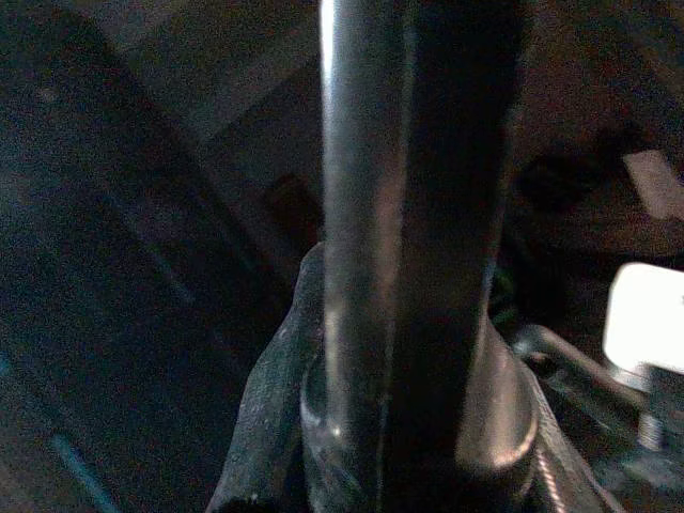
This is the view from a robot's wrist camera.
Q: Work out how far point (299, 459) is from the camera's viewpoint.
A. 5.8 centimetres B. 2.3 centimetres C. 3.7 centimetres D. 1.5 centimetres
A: A. 5.8 centimetres
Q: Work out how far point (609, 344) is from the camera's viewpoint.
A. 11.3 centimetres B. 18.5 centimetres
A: B. 18.5 centimetres
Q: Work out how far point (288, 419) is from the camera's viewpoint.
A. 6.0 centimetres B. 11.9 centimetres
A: A. 6.0 centimetres
